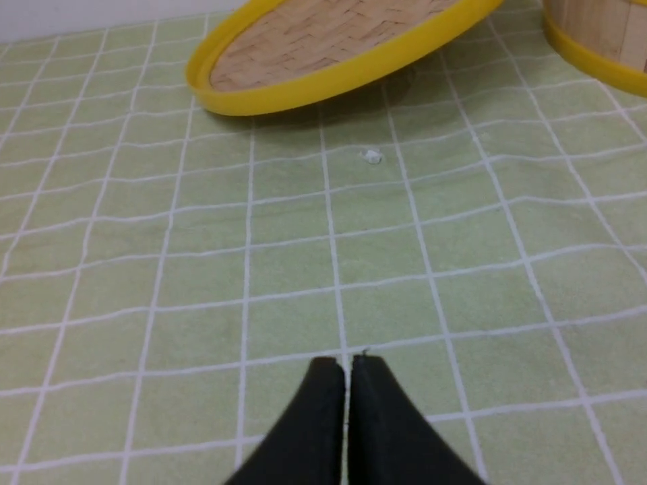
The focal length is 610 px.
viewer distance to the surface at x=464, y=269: 12.1 inches
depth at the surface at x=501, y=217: 13.1 inches
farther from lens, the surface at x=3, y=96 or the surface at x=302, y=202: the surface at x=3, y=96
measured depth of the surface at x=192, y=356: 11.2 inches
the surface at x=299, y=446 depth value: 3.2 inches
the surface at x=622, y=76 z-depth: 16.0 inches
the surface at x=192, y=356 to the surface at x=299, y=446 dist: 8.4 inches
